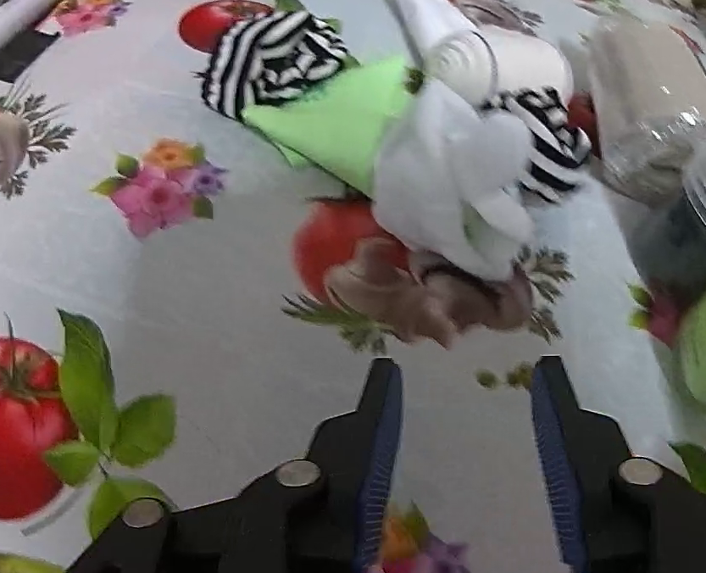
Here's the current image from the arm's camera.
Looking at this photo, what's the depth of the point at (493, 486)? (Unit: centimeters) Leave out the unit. 16.6
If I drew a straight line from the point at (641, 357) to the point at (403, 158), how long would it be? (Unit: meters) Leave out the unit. 0.133
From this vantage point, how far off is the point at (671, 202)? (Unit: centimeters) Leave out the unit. 20.8
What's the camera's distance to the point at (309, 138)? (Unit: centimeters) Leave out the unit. 22.1
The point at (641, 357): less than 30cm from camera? Yes
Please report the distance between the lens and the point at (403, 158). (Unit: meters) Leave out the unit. 0.180
